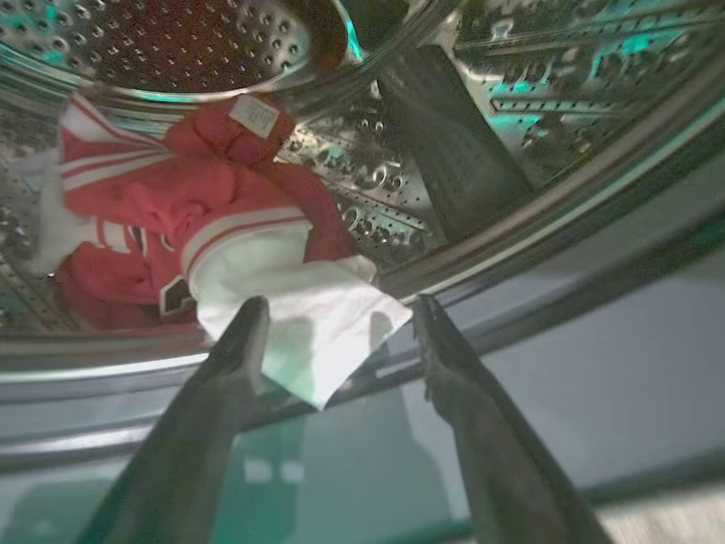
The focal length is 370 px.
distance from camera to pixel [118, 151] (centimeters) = 22
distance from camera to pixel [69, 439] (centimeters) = 13
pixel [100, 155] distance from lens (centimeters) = 21
